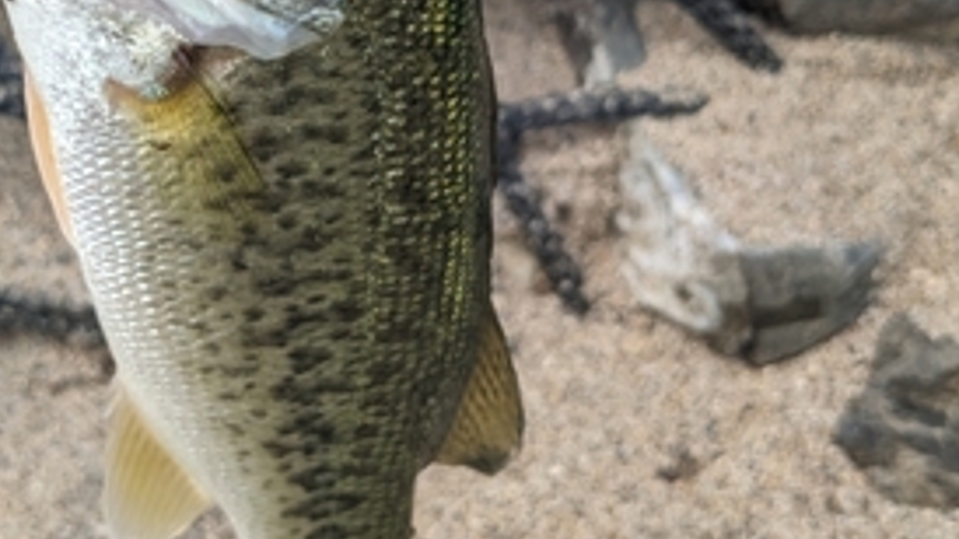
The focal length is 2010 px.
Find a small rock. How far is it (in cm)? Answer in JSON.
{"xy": [733, 271], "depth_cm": 39.8}
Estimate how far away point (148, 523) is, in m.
0.29
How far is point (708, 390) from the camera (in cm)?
40.2
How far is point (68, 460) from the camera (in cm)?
38.3
